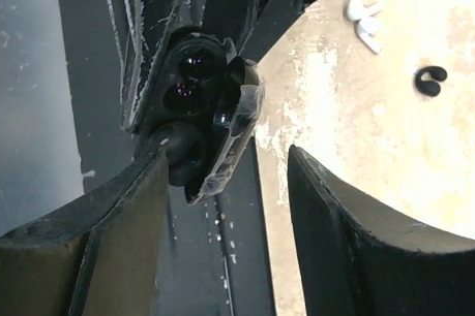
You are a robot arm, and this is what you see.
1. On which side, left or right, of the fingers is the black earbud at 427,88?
right
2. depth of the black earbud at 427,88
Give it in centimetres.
33.9 centimeters
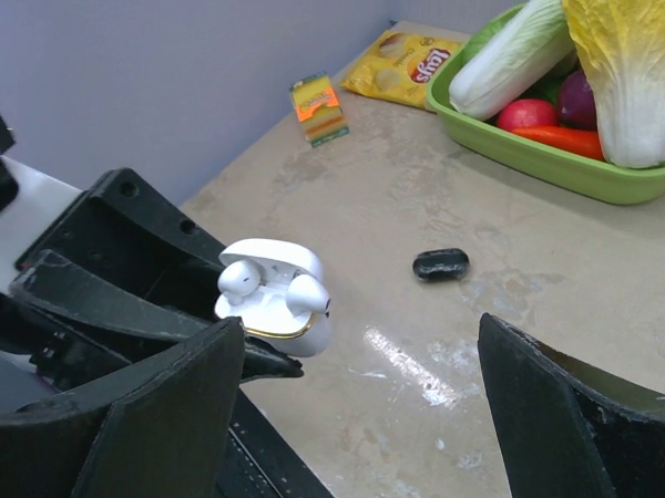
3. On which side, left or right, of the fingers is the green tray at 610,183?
right
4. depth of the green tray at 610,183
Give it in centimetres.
47.7 centimeters
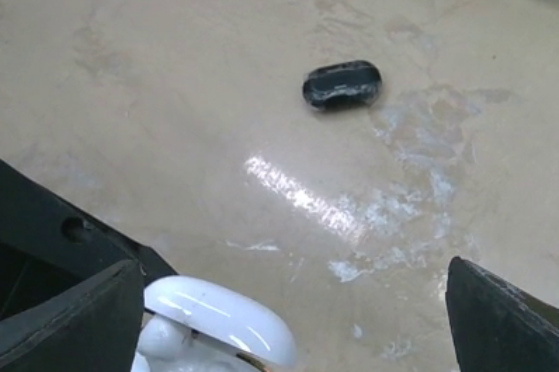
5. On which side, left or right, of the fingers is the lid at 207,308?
left
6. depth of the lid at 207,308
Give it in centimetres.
16.0 centimeters
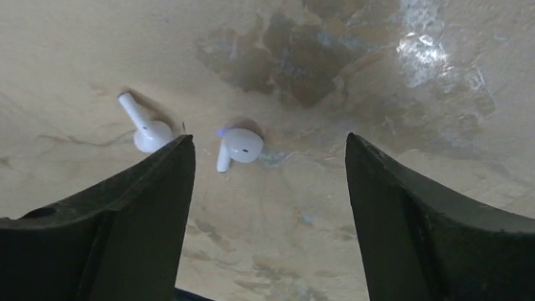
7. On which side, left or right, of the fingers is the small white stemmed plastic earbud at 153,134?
left
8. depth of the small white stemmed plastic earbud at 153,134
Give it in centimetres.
17.4 centimeters
